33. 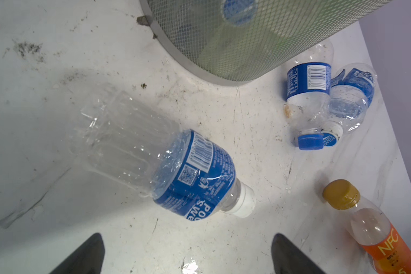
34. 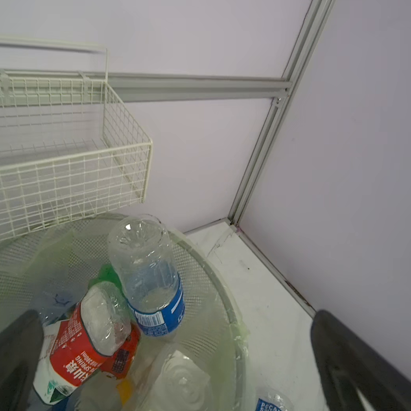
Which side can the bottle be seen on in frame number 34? left
